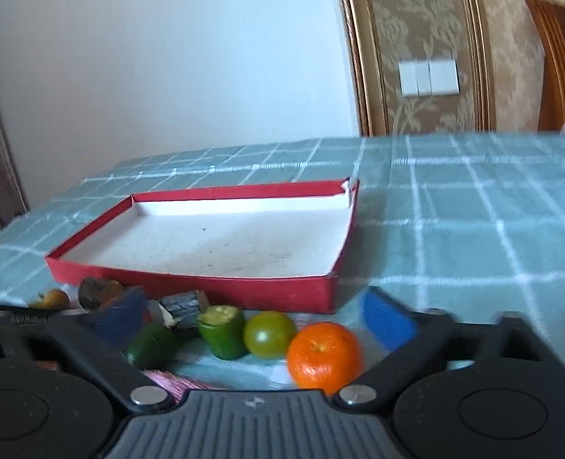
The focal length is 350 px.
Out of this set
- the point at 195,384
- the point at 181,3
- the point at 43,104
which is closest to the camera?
the point at 195,384

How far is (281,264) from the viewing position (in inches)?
13.08

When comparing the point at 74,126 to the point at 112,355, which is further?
the point at 74,126

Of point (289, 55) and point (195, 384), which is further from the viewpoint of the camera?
point (289, 55)

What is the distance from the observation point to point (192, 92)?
95.8 cm

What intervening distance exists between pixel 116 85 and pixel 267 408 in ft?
3.686

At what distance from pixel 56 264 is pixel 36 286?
5.6 centimetres

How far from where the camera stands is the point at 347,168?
554 mm

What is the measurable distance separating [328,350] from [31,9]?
4.397ft

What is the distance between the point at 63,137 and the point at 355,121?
946 mm

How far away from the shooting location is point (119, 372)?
0.204 ft

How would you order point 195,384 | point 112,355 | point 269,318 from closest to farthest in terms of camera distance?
point 112,355
point 195,384
point 269,318

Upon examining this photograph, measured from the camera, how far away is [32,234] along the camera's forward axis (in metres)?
0.508

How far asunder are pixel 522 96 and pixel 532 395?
3.937 feet

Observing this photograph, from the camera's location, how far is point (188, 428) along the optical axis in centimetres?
4.8

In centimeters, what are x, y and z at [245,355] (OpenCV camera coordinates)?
(-2.4, 8.7, 23.3)

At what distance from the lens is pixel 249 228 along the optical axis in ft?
1.342

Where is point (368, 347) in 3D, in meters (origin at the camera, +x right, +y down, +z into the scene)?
(0.058, 0.078, 0.224)

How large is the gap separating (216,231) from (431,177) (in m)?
0.301

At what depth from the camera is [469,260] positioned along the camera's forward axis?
0.944 ft

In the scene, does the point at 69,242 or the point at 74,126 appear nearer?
the point at 69,242

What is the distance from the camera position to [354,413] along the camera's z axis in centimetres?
5.6

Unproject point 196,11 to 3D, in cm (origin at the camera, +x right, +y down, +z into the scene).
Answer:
(-23.6, -61.8, 85.4)
